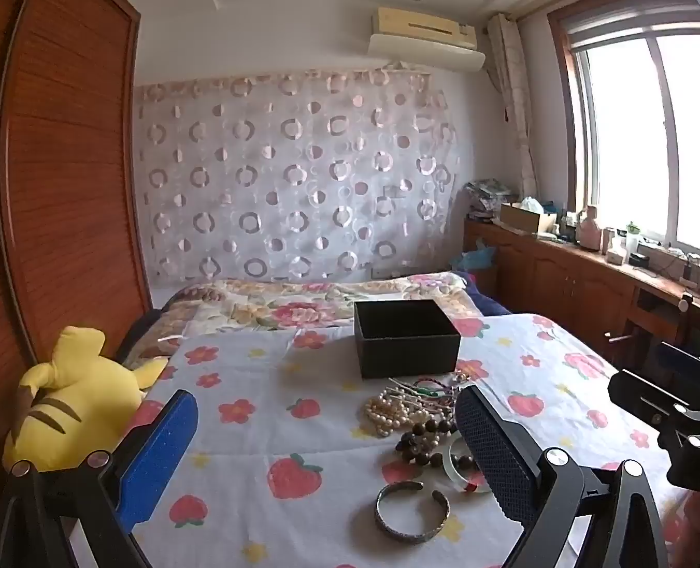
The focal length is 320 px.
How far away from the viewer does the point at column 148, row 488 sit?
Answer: Approximately 6.0 cm.
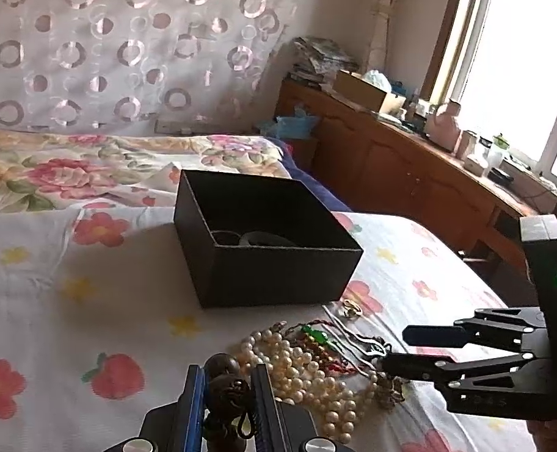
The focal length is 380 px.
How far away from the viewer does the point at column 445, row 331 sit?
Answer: Approximately 27.2 cm.
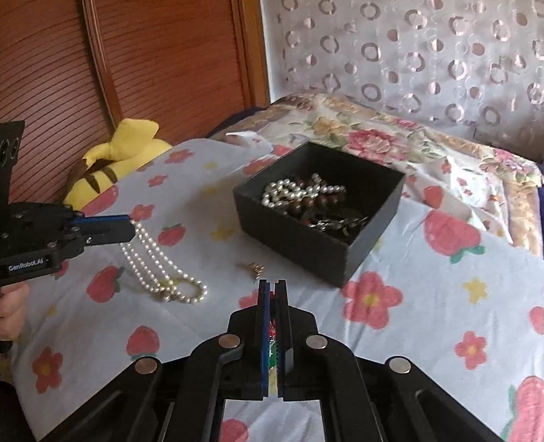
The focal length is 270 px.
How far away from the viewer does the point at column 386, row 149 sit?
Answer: Approximately 93.8 cm.
